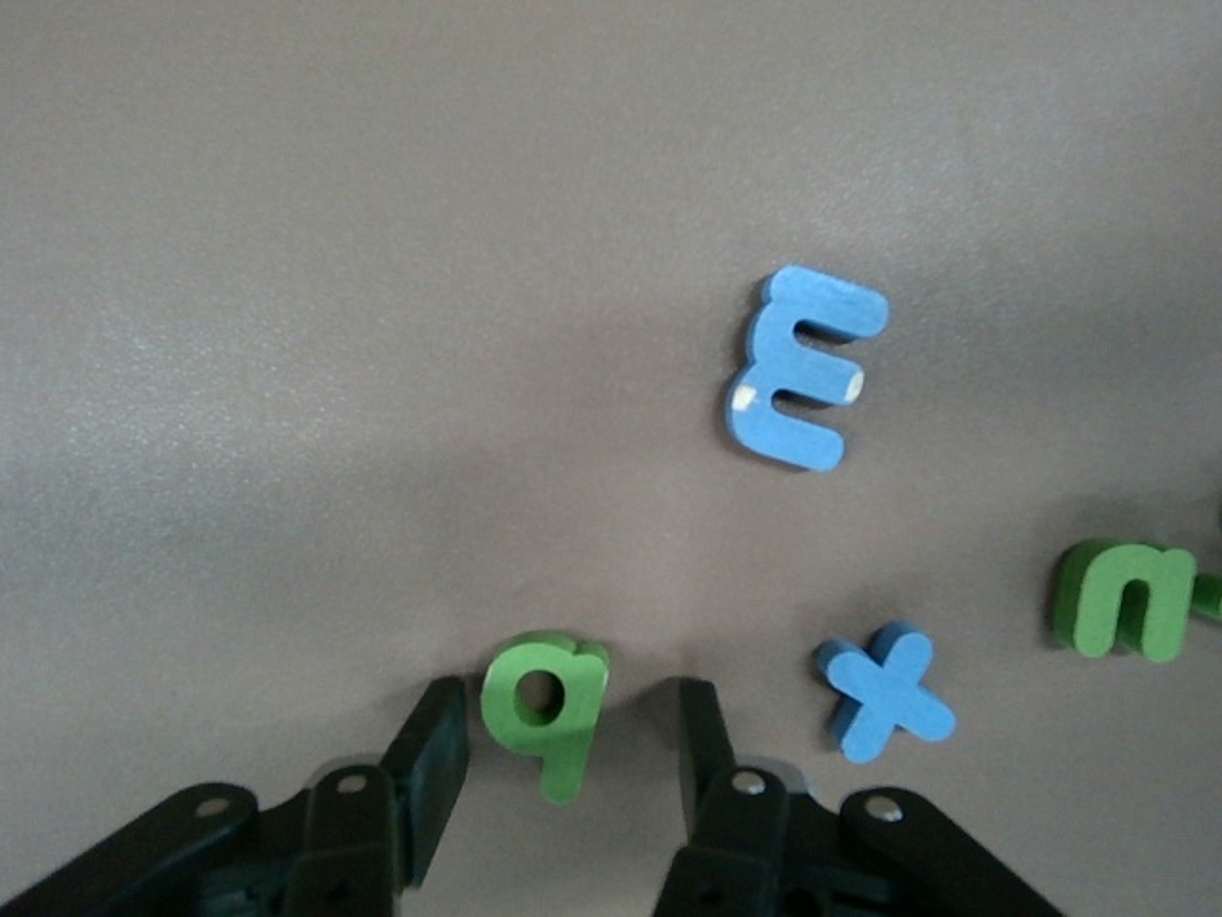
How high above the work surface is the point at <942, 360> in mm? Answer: 0
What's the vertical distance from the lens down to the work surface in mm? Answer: 150
